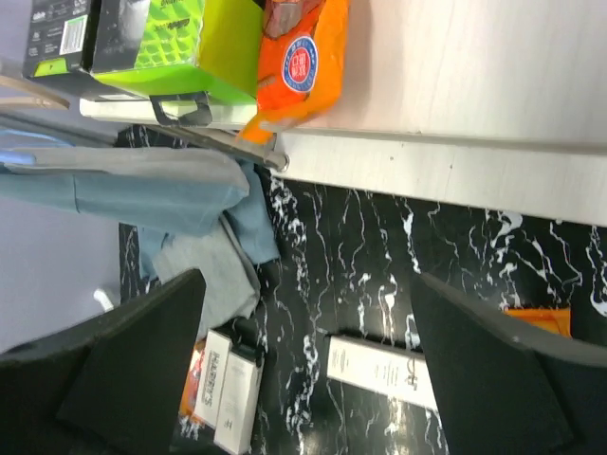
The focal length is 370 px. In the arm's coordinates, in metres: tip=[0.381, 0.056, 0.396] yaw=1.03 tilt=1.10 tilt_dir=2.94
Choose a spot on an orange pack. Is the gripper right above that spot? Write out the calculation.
Orange pack: at (300, 73)
Where the gripper would land: (470, 277)
Error right in the picture ~ -0.006 m
Error up in the picture ~ 0.093 m
Picture right, in the arm's axes = (cos(yaw), sin(yaw)) = (cos(1.03), sin(1.03)) = (0.515, 0.857)
Picture up, in the arm's axes = (-sin(yaw), cos(yaw)) = (-0.857, 0.515)
Move = error right * picture right + error up * picture up = -0.006 * (0.515, 0.857) + 0.093 * (-0.857, 0.515) = (-0.083, 0.043) m
New position = tip + move = (0.381, 0.056) + (-0.083, 0.043) = (0.298, 0.099) m
Length of the move = sqrt((-0.083)**2 + 0.043**2) = 0.093 m
Lined up (within 0.02 m)? 0.093 >= 0.02, so no
